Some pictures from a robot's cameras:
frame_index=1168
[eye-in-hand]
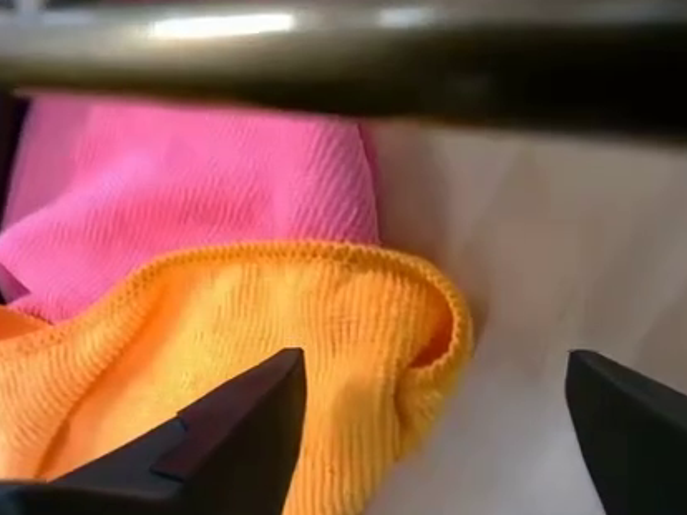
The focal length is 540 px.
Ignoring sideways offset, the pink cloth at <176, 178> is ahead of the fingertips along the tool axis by 49 mm.
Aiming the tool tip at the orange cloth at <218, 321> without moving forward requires 54 mm to the left and 1 mm up.
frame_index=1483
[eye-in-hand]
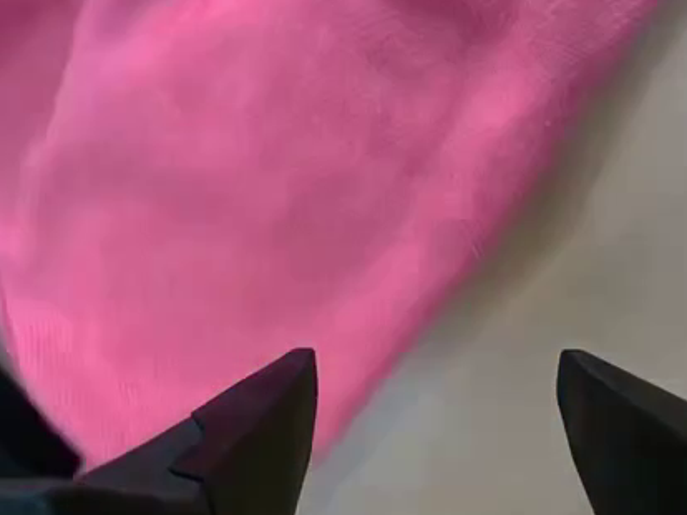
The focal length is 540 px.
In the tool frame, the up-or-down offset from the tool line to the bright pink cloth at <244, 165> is 35 mm up.
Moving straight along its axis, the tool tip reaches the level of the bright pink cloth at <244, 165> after 55 mm.
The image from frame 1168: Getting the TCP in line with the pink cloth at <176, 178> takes 69 mm to the left and 33 mm up.
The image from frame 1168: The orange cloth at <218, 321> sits 133 mm from the camera.
